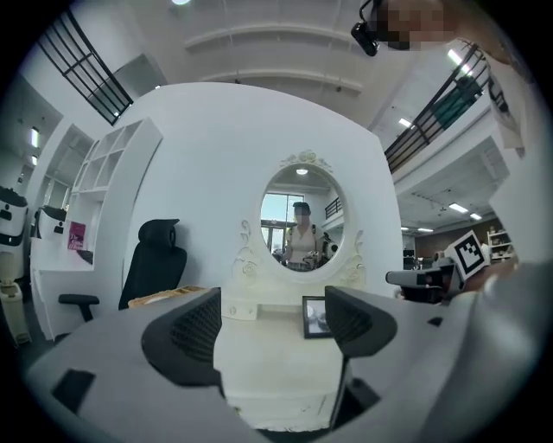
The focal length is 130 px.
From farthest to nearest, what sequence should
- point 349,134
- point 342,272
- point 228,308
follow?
point 349,134, point 342,272, point 228,308

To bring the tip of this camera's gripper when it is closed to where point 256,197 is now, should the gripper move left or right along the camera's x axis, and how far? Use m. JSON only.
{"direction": "left", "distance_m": 0.107}

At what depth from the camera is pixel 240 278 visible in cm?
56.8

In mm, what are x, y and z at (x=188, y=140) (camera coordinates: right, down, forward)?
(-673, -637, 802)

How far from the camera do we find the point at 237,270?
57.5 cm

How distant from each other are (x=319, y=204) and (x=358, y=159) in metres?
0.455

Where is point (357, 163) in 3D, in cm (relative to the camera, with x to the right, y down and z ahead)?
(53.5, -38.6, 73.3)

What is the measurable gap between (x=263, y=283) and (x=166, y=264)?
45.4cm

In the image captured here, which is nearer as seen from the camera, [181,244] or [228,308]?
[228,308]

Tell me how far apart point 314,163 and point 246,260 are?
63.0 centimetres

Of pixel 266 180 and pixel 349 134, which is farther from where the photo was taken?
pixel 349 134

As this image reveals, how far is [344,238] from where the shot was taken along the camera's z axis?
24.61 inches

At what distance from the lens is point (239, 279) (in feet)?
1.861

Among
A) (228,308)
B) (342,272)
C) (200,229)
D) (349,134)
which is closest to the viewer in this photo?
(228,308)

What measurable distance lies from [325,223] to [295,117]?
83.0 centimetres

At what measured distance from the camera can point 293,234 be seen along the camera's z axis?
0.657m

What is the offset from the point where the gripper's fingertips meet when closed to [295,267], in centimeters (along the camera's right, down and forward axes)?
(9.0, 16.6, 49.9)

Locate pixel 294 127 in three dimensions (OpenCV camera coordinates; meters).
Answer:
(0.130, -0.671, 0.797)

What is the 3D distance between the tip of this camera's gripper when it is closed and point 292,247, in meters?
0.539

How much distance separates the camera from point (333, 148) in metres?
0.756

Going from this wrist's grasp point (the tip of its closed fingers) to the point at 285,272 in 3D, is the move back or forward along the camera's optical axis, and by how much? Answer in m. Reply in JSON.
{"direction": "forward", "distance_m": 0.460}

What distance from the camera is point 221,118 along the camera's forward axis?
83.9cm

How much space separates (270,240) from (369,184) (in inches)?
27.39

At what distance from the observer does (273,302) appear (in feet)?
1.463

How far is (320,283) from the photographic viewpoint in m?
0.562

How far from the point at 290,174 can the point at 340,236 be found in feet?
1.459
